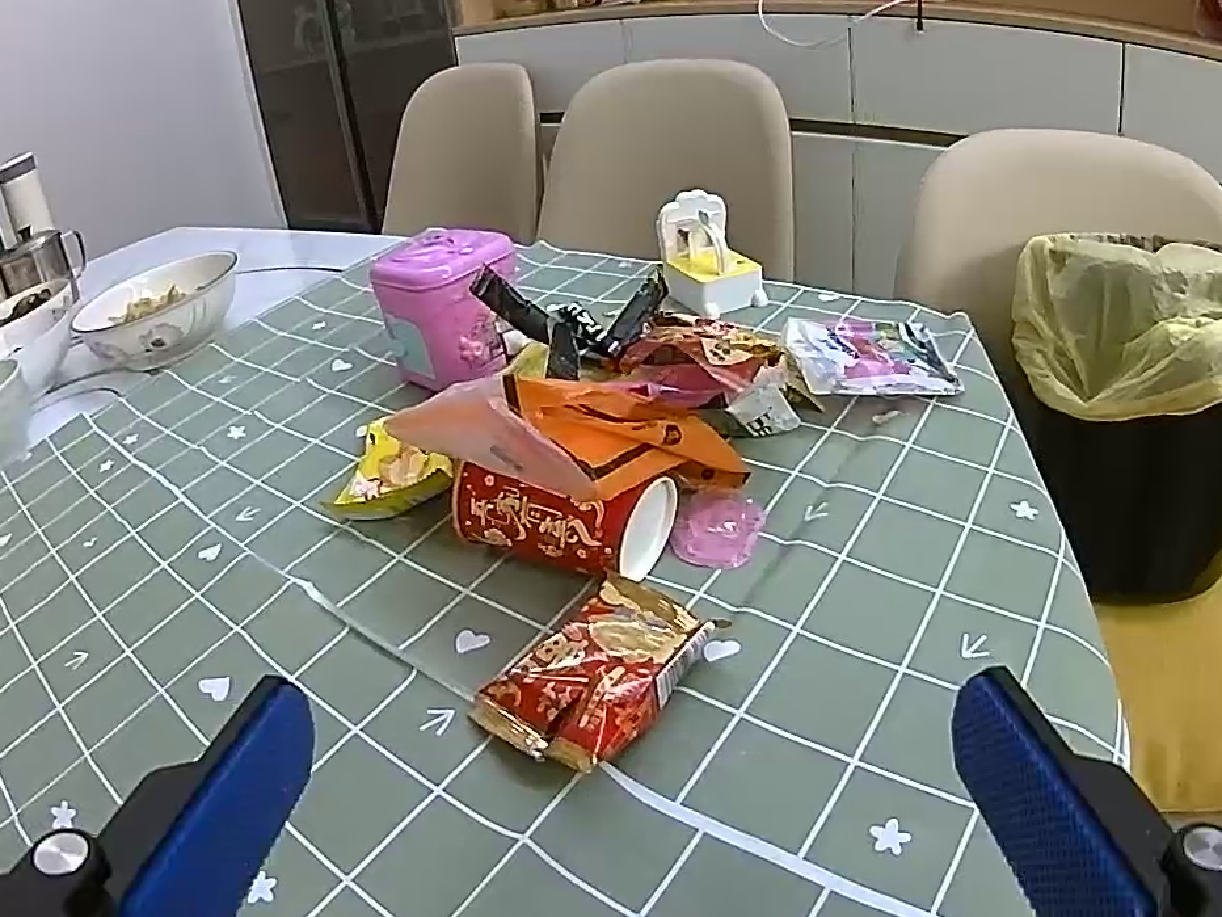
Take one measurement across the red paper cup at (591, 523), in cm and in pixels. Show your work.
Real span ≈ 10.3 cm
Endpoints: (451, 513), (671, 530)
Span in pixels = √((671 - 451)² + (530 - 513)²) = 221 px
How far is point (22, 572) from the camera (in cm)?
41.2
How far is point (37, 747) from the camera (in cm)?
29.6
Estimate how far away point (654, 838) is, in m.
0.26
